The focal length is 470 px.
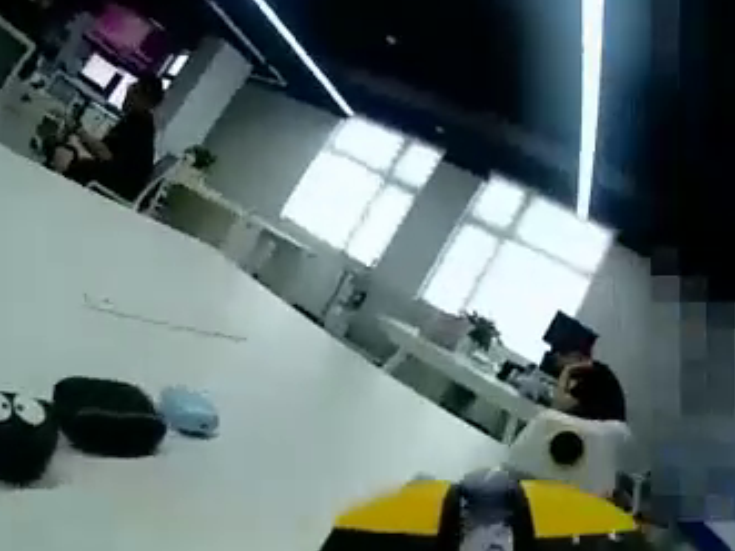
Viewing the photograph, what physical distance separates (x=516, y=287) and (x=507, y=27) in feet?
8.956

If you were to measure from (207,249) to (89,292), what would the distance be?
780mm

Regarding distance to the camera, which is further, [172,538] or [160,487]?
[160,487]

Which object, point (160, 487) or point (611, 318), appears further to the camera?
point (611, 318)

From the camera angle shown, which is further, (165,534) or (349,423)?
(349,423)

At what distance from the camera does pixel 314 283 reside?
17.058 ft

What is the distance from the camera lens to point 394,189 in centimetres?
528.3

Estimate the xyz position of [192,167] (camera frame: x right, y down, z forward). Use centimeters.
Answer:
(-168.9, -96.9, 412.2)

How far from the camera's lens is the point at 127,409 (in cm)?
28.8

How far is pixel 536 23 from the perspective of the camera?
243.3cm

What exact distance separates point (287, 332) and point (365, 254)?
4293 millimetres

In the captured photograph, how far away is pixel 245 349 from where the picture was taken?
0.659 meters

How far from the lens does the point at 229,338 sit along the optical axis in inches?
26.26

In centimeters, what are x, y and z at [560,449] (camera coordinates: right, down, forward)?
(11.8, 11.3, 26.6)

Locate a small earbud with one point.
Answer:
(480, 541)

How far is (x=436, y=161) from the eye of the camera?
204.90 inches

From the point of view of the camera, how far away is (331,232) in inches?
210.96

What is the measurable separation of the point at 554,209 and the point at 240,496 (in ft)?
16.106
